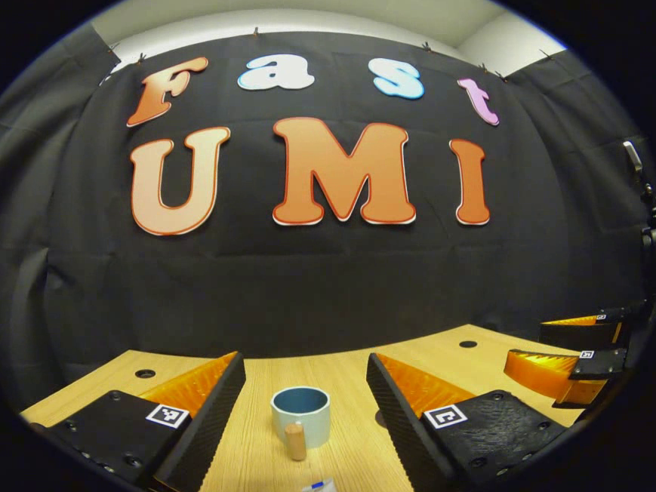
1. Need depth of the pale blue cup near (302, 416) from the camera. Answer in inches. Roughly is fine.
9 in.
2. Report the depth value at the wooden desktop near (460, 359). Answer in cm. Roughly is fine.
47 cm.
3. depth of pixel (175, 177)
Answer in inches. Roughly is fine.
20 in.
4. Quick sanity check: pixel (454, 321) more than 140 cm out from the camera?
Nope.
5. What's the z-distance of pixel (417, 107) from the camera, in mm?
599 mm.
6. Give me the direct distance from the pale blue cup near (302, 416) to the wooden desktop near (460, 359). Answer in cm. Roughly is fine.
44 cm.
